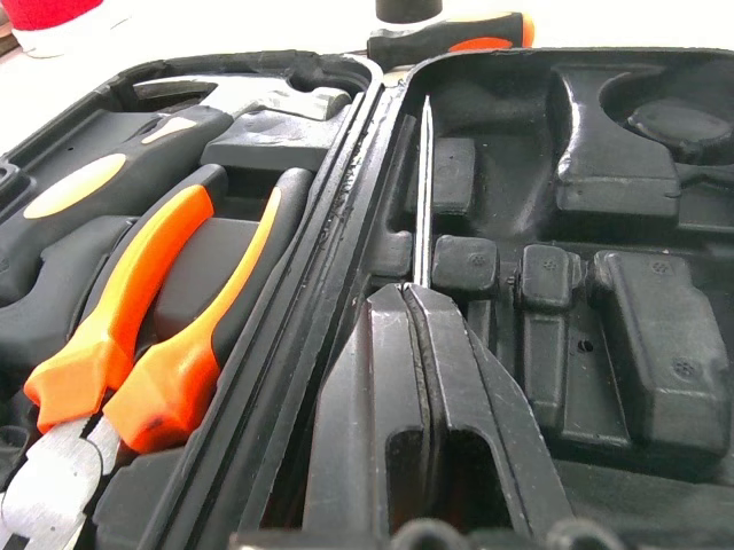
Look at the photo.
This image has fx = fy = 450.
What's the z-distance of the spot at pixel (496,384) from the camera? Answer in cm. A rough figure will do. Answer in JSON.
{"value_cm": 7}
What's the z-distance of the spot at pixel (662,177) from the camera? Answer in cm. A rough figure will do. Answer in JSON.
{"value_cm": 14}
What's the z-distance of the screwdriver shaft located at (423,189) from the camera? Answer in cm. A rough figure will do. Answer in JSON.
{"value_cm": 15}
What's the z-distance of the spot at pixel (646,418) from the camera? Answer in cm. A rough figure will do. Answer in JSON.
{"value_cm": 9}
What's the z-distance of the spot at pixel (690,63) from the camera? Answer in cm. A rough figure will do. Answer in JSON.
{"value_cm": 18}
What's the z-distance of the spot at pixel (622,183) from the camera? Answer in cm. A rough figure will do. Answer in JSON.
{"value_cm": 14}
